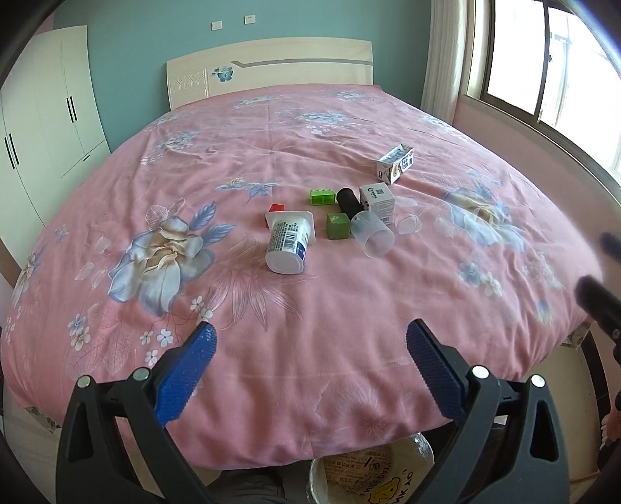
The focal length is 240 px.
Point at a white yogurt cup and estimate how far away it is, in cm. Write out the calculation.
Pixel: (292, 230)
Edges: (290, 211), (290, 274)
Size in the image = 274 - 211 = 63 px
Physical size ~ 8.1 cm
Distance from the camera = focal length * physical size / size in the image = 240 * 8.1 / 63 = 30.9 cm
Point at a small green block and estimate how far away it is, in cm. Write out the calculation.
Pixel: (337, 223)
Edges: (338, 213), (338, 239)
Size in the image = 239 - 213 = 26 px
Physical size ~ 3.8 cm
Distance from the camera = focal length * physical size / size in the image = 240 * 3.8 / 26 = 35.1 cm
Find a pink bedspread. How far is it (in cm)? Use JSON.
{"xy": [160, 242], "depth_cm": 34.8}
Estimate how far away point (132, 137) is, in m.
0.972
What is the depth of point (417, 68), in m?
1.566
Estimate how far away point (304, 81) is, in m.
1.594
